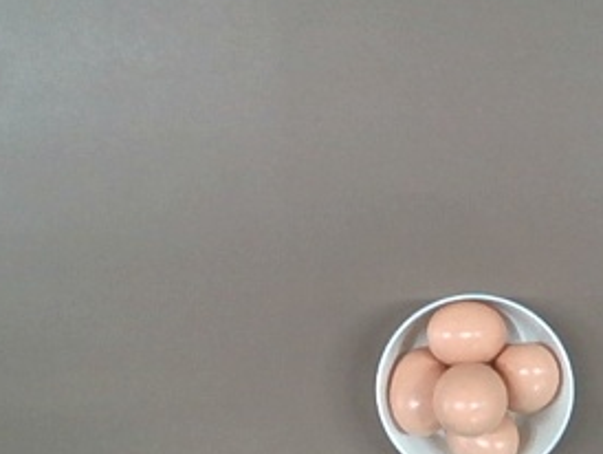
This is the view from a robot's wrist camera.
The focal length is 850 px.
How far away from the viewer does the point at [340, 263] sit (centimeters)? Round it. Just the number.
56
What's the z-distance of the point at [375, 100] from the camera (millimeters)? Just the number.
540
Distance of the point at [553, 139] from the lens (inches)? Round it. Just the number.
21
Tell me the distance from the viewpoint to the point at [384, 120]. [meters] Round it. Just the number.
0.54
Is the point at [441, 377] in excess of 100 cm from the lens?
No.
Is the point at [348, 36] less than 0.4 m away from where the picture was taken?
No.
